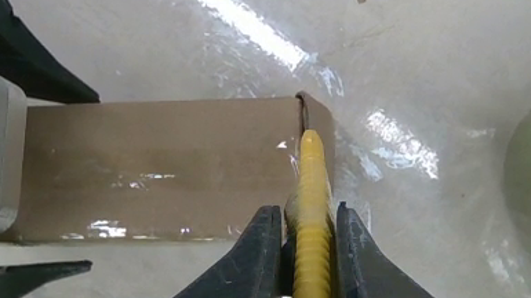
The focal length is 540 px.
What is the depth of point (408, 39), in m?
0.408
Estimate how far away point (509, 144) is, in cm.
37.6
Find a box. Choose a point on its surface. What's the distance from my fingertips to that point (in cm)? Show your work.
Where the fingertips would meet: at (309, 218), depth ≈ 14.9 cm
Box: at (175, 171), depth ≈ 23.2 cm
Ahead = object depth − fingertip depth = 23.2 − 14.9 = 8.3 cm
Right of the fingertips ≈ -5.8 cm
Down from the fingertips ≈ -1.0 cm
Straight-line distance = √(ahead² + right² + down²) = √(8.3² + (-5.8)² + (-1.0)²) = 10.2 cm
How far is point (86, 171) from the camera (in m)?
0.236
